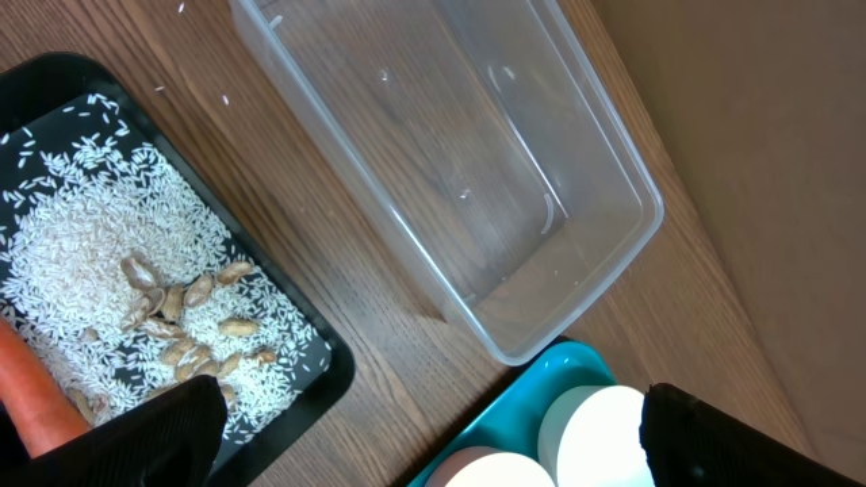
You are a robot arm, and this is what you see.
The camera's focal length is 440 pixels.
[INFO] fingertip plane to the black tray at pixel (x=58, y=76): 20.4 centimetres
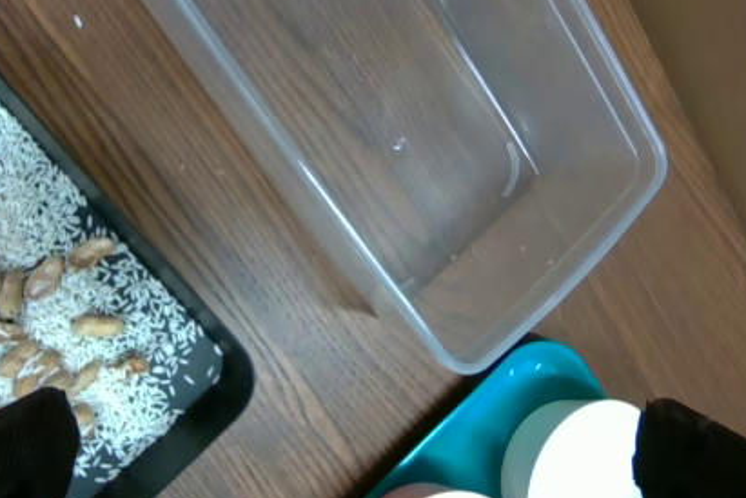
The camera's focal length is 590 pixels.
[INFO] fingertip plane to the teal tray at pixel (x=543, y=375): 25.6 centimetres
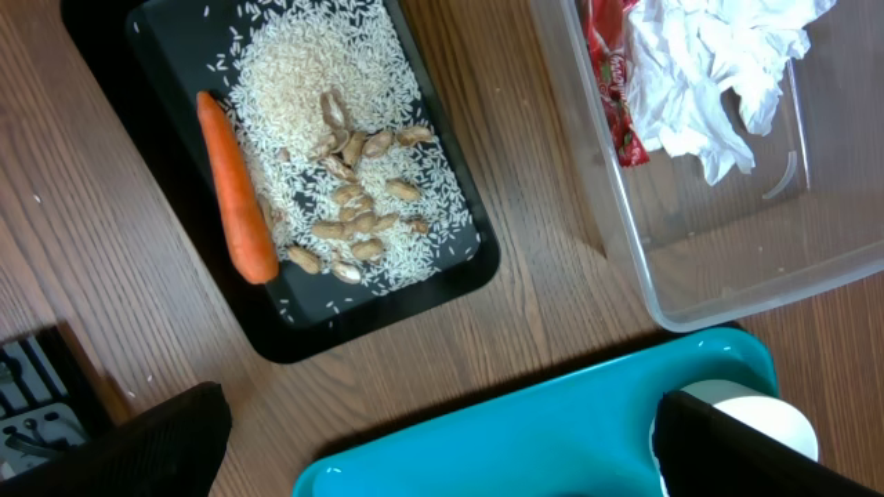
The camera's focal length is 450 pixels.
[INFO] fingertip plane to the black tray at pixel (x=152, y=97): 24.4 centimetres
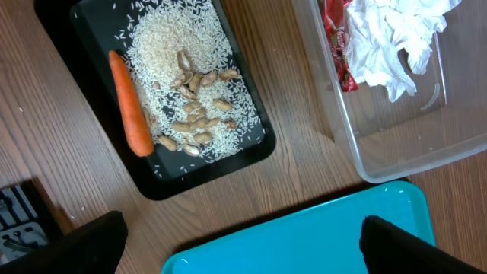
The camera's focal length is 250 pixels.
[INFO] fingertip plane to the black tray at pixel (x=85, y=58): 24.2 centimetres
